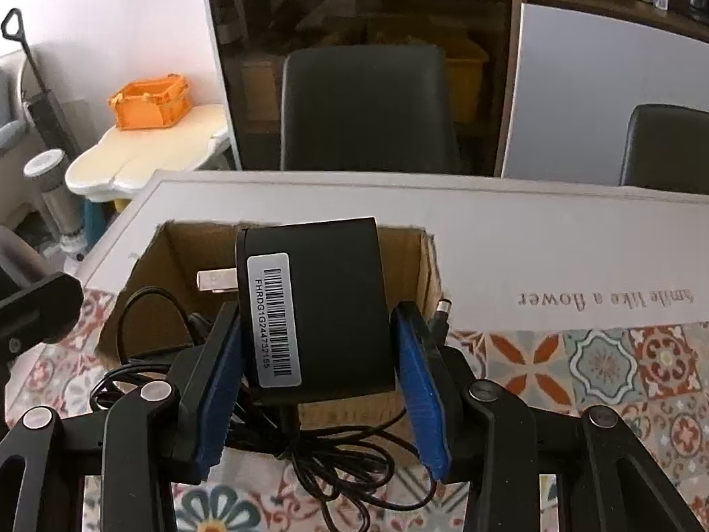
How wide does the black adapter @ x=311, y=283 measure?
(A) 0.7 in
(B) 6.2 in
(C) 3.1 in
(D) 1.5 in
D
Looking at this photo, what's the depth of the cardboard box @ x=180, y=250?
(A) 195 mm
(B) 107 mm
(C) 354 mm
C
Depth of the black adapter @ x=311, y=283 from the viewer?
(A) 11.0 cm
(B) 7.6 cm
A
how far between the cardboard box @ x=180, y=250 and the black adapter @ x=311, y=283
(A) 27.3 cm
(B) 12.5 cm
A
